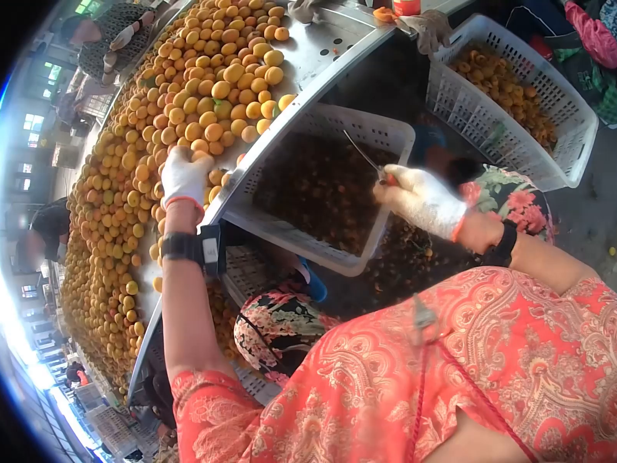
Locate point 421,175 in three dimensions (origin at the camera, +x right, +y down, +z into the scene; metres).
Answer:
(0.138, -0.069, 0.262)

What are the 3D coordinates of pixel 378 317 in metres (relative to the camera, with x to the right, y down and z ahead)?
(0.080, 0.102, 0.258)

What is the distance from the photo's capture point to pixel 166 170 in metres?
0.317

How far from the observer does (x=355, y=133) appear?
0.632 metres

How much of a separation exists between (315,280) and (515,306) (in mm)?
685

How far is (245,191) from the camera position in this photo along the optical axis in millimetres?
835

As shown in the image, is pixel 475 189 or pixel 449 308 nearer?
pixel 449 308

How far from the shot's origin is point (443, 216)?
0.240 m

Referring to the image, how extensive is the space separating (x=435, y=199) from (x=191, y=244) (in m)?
0.318

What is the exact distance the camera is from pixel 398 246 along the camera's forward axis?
0.695 m

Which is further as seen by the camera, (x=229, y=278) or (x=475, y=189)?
(x=229, y=278)

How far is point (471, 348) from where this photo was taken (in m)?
0.146

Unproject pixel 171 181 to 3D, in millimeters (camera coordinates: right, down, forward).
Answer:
(-208, -73, 307)

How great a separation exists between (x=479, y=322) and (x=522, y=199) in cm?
21.0

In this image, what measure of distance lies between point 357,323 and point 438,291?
10.1 centimetres

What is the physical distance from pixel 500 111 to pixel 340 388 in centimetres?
62.5

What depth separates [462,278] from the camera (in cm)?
22.0

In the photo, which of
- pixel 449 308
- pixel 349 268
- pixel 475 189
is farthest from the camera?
pixel 349 268

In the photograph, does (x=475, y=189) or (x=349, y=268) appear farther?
(x=349, y=268)

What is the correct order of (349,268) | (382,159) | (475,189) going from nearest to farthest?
(475,189) → (349,268) → (382,159)

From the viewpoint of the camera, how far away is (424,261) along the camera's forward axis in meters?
0.673

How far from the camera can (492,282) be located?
0.179m

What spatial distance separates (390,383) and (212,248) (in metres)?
0.263
